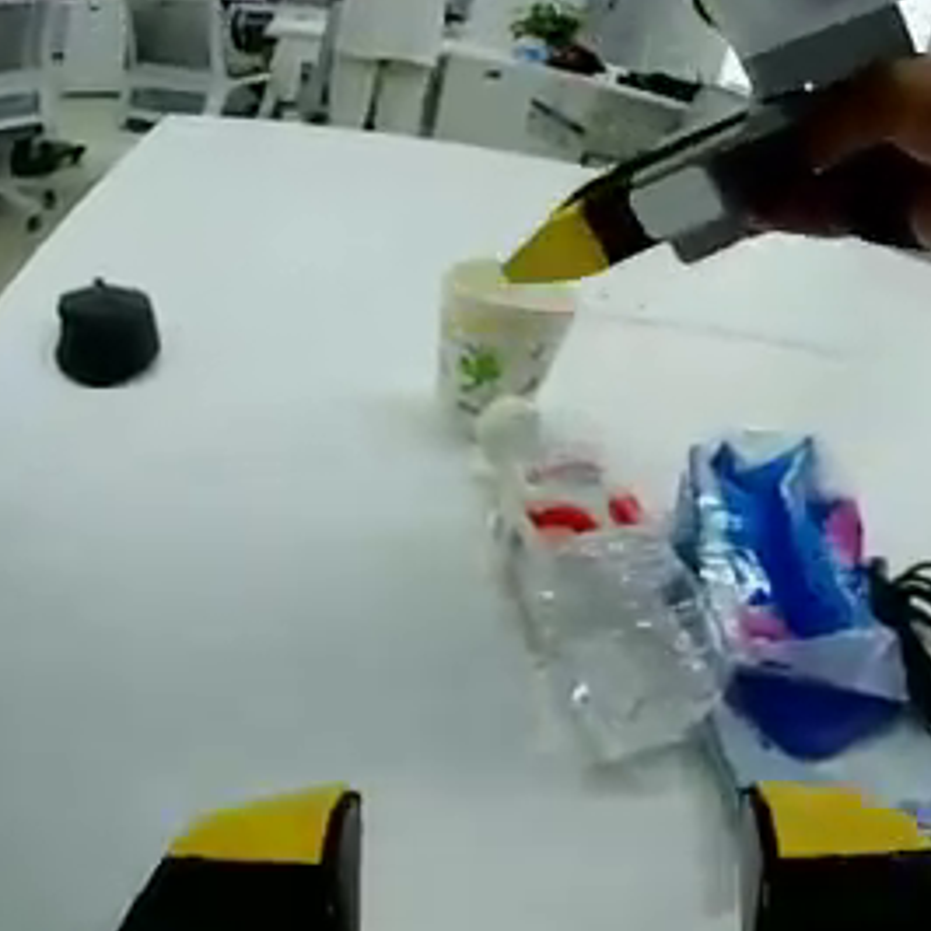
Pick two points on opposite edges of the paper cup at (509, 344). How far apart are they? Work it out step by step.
Actual size ≈ 6.1 cm
Edge pixels: (439, 340), (558, 348)
Size in pixels = √((558 - 439)² + (348 - 340)²) = 119 px
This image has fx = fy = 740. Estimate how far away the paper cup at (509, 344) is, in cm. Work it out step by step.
Distance = focal length · actual size / size in pixels = 740 · 6.1 / 119 = 37.9 cm
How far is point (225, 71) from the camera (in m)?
2.194
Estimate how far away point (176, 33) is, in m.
2.064
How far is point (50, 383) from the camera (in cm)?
34.0
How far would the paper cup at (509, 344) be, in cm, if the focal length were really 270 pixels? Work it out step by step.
Distance = focal length · actual size / size in pixels = 270 · 6.1 / 119 = 13.8 cm
